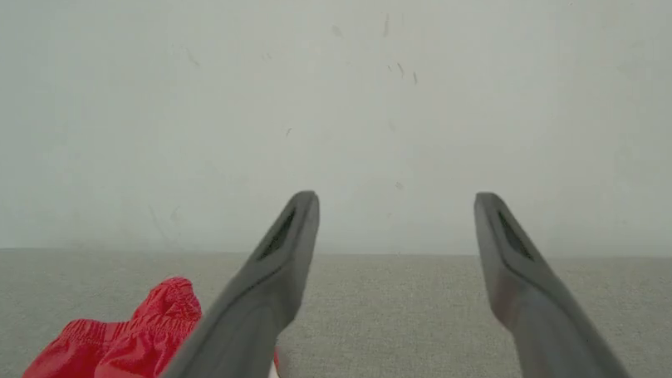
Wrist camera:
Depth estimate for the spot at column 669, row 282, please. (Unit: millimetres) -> Looks like 372 mm.
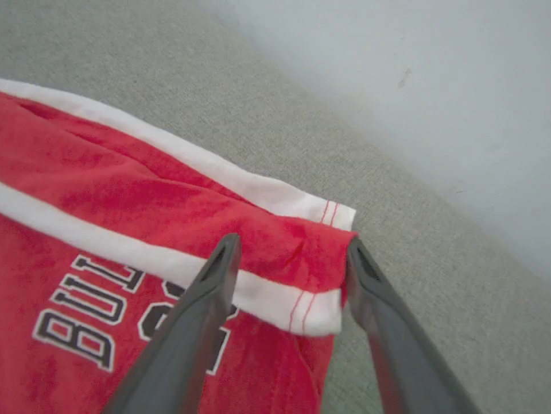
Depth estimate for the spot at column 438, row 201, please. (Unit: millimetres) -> Looks like 204 mm.
